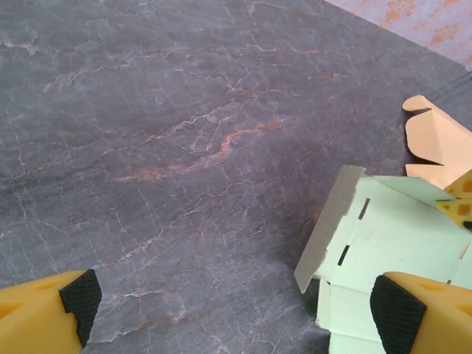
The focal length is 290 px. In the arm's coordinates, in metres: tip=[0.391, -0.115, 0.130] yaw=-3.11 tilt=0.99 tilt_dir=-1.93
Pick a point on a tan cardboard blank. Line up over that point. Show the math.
Tan cardboard blank: pixel (436, 139)
Going straight down, the gripper lands at: (147, 297)
Error right in the image ≈ 0.367 m
Error up in the image ≈ 0.208 m
Image right, in the arm's axes = (cos(yaw), sin(yaw)) = (cos(-3.11), sin(-3.11)) = (-1.000, -0.032)
Image up, in the arm's axes = (-sin(yaw), cos(yaw)) = (0.032, -1.000)
Move = error right × image right + error up × image up = 0.367 × (-1.000, -0.032) + 0.208 × (0.032, -1.000) = (-0.360, -0.220) m
Target = tip + move = (0.391, -0.115) + (-0.360, -0.220) = (0.031, -0.335) m
Distance to move = √((-0.360)² + (-0.220)²) = 0.422 m
Already lined up (within 0.02 m)? 0.422 ≥ 0.02, so no
